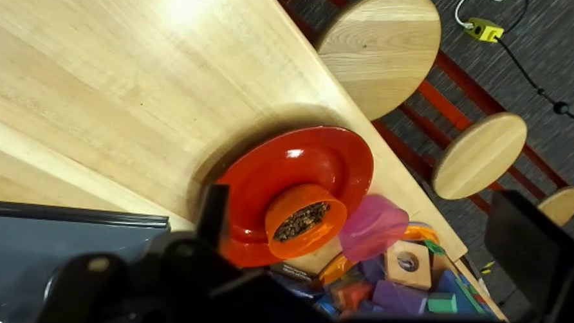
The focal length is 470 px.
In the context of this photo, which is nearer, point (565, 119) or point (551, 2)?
point (551, 2)

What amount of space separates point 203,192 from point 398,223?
343 mm

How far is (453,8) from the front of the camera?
78.59 inches

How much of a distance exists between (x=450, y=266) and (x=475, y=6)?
1.56m

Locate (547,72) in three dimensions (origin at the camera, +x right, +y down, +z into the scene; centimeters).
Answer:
(139.3, -47.9, 255.6)

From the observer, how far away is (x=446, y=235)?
0.94m

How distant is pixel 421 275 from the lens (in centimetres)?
82.1

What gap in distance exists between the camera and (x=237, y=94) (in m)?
0.50

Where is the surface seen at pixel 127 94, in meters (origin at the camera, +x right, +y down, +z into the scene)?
(-0.153, -0.064, 0.447)

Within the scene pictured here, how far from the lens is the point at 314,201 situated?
2.025 ft

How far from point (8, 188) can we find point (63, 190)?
0.166 feet

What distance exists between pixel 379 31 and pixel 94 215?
69.9cm

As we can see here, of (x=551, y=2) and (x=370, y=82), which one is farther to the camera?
(x=551, y=2)

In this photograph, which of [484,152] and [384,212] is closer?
[384,212]

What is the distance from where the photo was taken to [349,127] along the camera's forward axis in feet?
2.02

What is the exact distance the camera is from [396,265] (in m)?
0.81

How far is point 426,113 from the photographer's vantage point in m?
2.10
